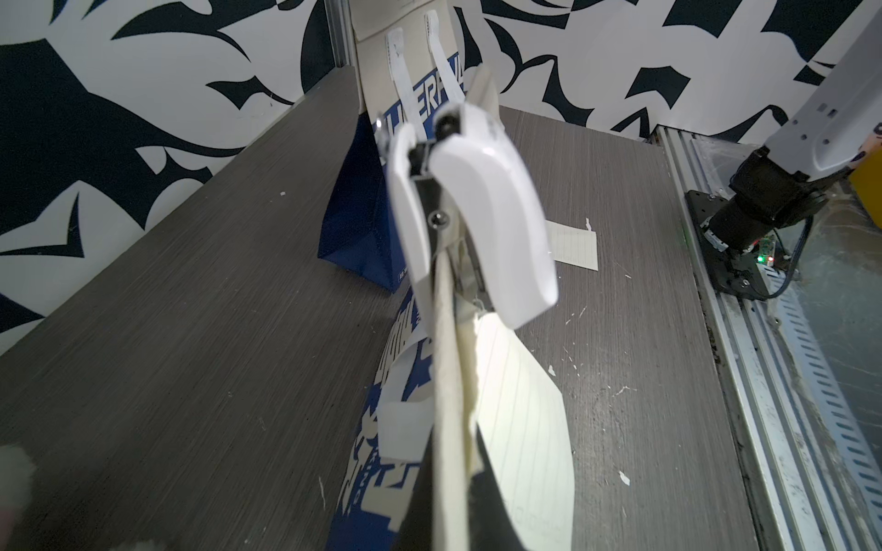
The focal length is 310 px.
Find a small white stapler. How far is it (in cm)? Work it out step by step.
Position in the image: (463, 198)
Edge pixels: (441, 108), (493, 310)
Span in the image = √((493 - 441)² + (310 - 108)²) = 209 px
True span ≈ 4.7 cm
Distance from the camera = focal length · true span / span in the image = 310 · 4.7 / 209 = 7.0 cm
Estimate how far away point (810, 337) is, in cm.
39.7
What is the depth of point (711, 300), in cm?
41.3
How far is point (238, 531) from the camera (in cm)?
23.7
